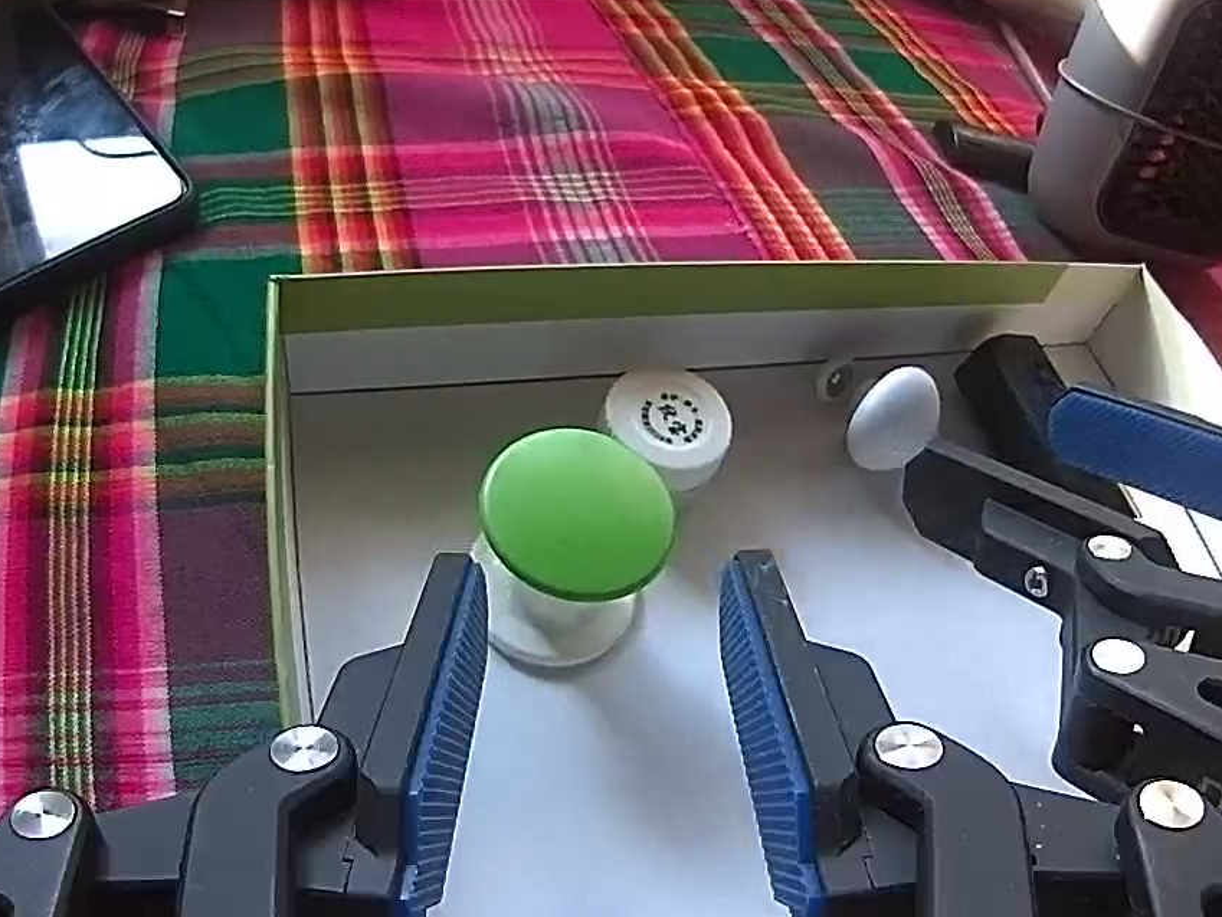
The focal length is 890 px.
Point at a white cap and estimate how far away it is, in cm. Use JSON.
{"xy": [670, 416], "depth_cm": 17.8}
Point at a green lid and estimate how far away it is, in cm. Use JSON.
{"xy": [573, 514], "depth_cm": 14.5}
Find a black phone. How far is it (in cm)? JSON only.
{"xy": [29, 176], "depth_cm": 20.0}
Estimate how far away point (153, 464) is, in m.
0.167
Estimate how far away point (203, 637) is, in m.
0.147
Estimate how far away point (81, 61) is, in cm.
23.6
